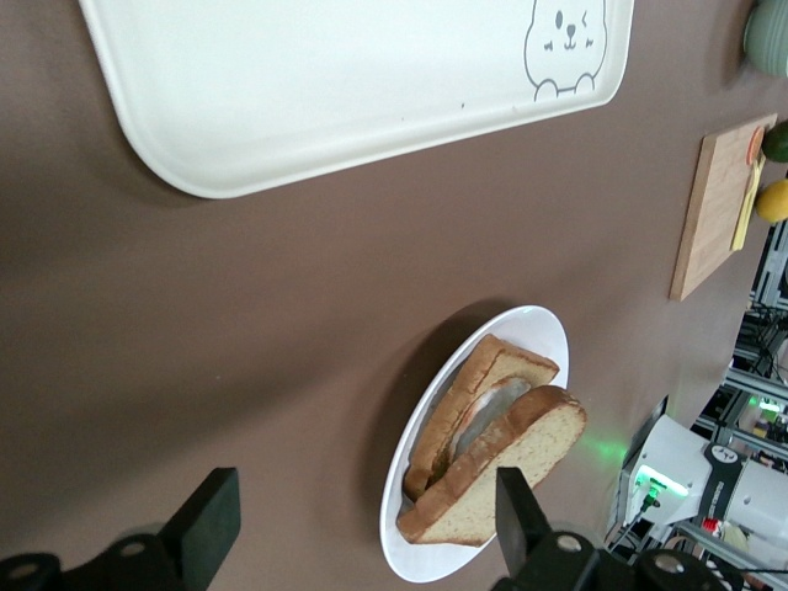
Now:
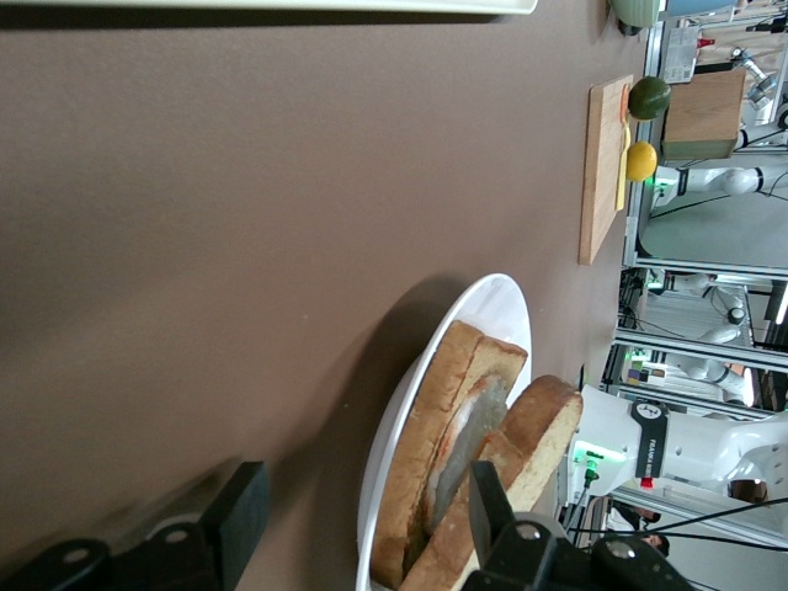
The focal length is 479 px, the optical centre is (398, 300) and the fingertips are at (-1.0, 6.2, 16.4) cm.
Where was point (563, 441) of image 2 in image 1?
[564, 438]
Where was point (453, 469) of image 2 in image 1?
[472, 434]
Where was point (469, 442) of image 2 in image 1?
[487, 419]
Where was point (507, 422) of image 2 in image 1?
[511, 410]
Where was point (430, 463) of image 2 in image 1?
[455, 426]
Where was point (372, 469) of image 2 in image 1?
[413, 419]
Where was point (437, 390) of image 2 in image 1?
[467, 379]
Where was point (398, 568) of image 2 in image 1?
[422, 488]
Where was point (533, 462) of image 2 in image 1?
[525, 441]
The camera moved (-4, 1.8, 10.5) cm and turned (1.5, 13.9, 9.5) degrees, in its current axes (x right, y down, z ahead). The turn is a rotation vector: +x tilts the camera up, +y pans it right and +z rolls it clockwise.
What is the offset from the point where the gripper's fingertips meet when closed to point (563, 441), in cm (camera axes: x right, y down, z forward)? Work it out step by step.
Match in image 1: (564, 438)
Lens distortion: small
Without the rotation = (564, 438) rotated by (-1.5, -13.9, -9.5) degrees = (463, 425)
Parallax in x = 463 − 563 = -100 px
Pixels from centre = 463 − 398 = 65 px
Depth = (focal length × move right − pixels from centre × move ahead) / parallax = (479 × (-4) − 65 × 10.5) / (-100) = (-1916 − 682.5) / (-100) = -2598.5 / (-100) = 26.0 cm
Right of the camera = (x − centre x) × depth / focal length = (563 − 398) × 26.0 / 479 = 9.0 cm
Down from the camera = (y − centre y) × depth / focal length = (441 − 300) × 26.0 / 479 = 7.7 cm
Offset = (right, down, depth) − fingertips = (9.0, 7.7, 26.0) − (-1.0, 6.2, 16.4) = (10.0, 1.5, 9.6) cm
Between the fingers? no
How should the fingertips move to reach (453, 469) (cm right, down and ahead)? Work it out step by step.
Match in image 1: (472, 434)
Lens distortion: small
Without the rotation = (472, 434) rotated by (-1.5, -13.9, -9.5) degrees = (378, 441)
Parallax in x = 378 − 453 = -75 px
Pixels from centre = 378 − 398 = -20 px
Depth = (focal length × move right − pixels from centre × move ahead) / parallax = (479 × (-4) − (-20) × 10.5) / (-75) = (-1916 − (-210)) / (-75) = -1706 / (-75) = 22.7 cm
Right of the camera = (x − centre x) × depth / focal length = (453 − 398) × 22.7 / 479 = 2.6 cm
Down from the camera = (y − centre y) × depth / focal length = (469 − 300) × 22.7 / 479 = 8.0 cm
Offset = (right, down, depth) − fingertips = (2.6, 8.0, 22.7) − (-1.0, 6.2, 16.4) = (3.6, 1.8, 6.3) cm
Between the fingers? no
